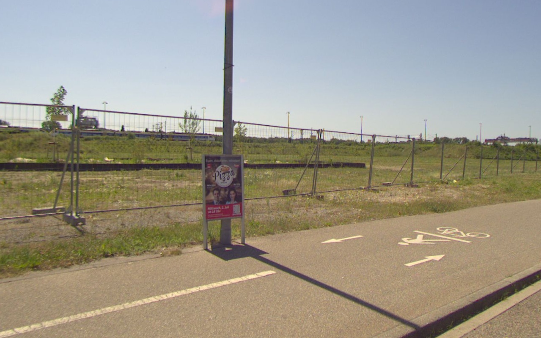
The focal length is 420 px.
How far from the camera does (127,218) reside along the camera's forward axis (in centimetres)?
798

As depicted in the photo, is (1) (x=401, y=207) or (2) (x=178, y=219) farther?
(1) (x=401, y=207)

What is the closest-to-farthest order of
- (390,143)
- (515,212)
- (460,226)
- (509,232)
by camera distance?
(509,232) < (460,226) < (515,212) < (390,143)

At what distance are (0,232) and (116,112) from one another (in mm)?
2735

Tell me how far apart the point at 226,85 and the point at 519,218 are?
24.5 feet

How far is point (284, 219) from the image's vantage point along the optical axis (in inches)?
320

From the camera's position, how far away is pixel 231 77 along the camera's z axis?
5.98m

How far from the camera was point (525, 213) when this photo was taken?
10.5 m

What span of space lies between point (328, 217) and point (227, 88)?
4013 millimetres

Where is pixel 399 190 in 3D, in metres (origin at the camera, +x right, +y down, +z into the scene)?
(5.02, 0.78, 16.48)

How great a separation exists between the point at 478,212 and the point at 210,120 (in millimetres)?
6684

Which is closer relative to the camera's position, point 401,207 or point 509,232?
point 509,232

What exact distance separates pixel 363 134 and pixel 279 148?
441 cm

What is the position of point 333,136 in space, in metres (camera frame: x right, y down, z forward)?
(1.93, -0.97, 12.85)

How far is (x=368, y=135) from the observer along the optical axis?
48.3ft

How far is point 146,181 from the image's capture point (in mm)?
20645

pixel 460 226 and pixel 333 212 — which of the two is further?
pixel 333 212

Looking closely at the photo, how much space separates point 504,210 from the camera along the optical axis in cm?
1087

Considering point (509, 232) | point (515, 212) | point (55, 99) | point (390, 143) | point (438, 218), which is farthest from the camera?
point (55, 99)

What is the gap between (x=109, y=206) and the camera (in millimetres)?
9775

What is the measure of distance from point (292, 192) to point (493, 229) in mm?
6336

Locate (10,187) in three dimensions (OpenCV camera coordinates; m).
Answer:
(-9.88, 0.67, 15.79)

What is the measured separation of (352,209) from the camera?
10.0m
